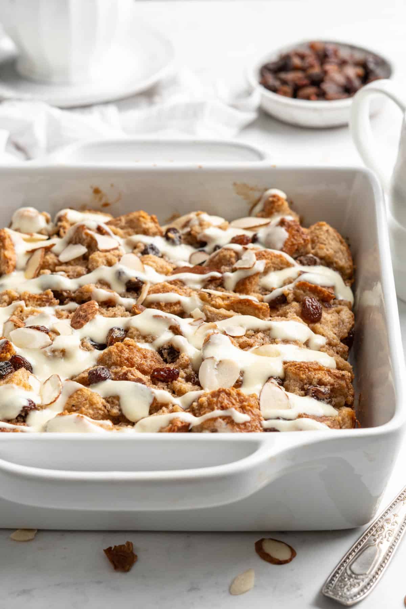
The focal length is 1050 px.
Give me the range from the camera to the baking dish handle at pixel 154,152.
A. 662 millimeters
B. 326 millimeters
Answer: A. 662 millimeters
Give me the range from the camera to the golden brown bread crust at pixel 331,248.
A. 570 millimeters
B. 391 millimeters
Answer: A. 570 millimeters
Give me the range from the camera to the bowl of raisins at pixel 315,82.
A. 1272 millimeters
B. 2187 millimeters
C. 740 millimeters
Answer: C. 740 millimeters
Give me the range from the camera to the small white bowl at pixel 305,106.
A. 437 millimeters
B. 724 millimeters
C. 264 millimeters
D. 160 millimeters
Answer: B. 724 millimeters
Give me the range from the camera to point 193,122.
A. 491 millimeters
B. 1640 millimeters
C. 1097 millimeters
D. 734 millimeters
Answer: D. 734 millimeters
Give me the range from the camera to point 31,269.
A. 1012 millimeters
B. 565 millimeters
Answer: B. 565 millimeters
